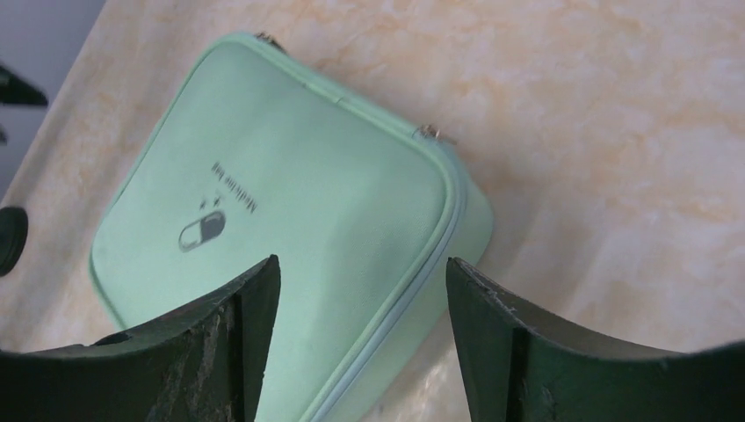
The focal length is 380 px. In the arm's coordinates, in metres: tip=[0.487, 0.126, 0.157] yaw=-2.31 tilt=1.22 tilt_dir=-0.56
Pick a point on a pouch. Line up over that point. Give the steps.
Pouch: pixel (283, 170)
Where the gripper would land: (402, 279)
Gap right in the picture ≈ -0.066 m
Gap up in the picture ≈ 0.065 m
Picture right, in the arm's axes = (cos(yaw), sin(yaw)) = (cos(-2.31), sin(-2.31)) = (-0.674, -0.739)
Picture up, in the arm's axes = (-sin(yaw), cos(yaw)) = (0.739, -0.674)
Move = gap right · picture right + gap up · picture up = -0.066 · (-0.674, -0.739) + 0.065 · (0.739, -0.674) = (0.093, 0.005) m
Target = tip + move = (0.487, 0.126) + (0.093, 0.005) = (0.580, 0.131) m
Length of the move = √(0.093² + 0.005²) = 0.093 m
Already lined up (within 0.02 m)? 0.093 ≥ 0.02, so no
